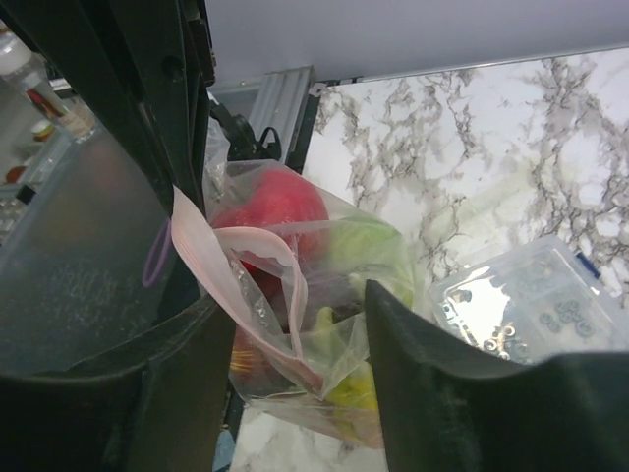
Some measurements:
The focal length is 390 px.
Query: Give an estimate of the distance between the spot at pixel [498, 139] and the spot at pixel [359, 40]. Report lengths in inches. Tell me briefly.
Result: Around 11.6 inches.
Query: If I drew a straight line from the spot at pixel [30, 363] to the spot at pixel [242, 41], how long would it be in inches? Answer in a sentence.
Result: It's about 23.4 inches.
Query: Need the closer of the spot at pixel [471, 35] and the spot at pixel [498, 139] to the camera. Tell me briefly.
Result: Going with the spot at pixel [498, 139].
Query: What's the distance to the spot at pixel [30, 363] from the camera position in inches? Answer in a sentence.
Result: I'd say 19.9 inches.
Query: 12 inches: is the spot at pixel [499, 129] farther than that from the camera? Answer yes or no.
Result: Yes
